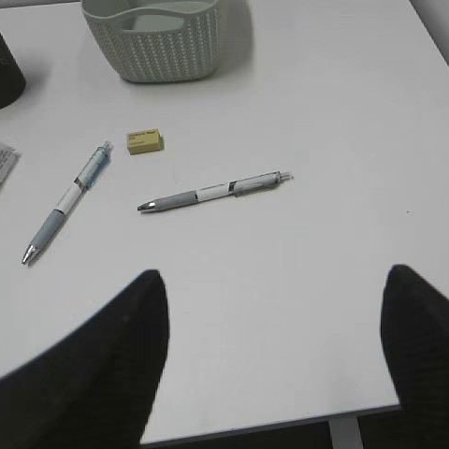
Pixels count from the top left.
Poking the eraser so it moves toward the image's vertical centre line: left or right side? Left
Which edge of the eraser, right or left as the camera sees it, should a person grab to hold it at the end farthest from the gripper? Left
